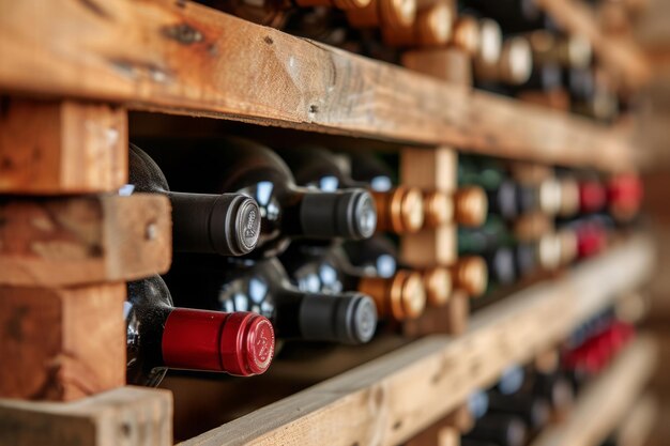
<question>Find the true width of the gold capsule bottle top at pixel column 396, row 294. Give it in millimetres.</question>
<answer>32 mm</answer>
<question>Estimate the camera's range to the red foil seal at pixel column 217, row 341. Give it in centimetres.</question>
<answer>56.6 cm</answer>
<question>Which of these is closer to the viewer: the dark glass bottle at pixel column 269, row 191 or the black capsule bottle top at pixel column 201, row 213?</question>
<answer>the black capsule bottle top</answer>
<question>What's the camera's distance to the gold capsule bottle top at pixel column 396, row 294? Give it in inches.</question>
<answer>29.9 in</answer>
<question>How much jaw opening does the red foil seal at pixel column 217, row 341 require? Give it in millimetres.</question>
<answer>29 mm</answer>
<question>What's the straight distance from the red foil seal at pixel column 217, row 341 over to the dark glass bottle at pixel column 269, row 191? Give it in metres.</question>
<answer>0.145 m</answer>
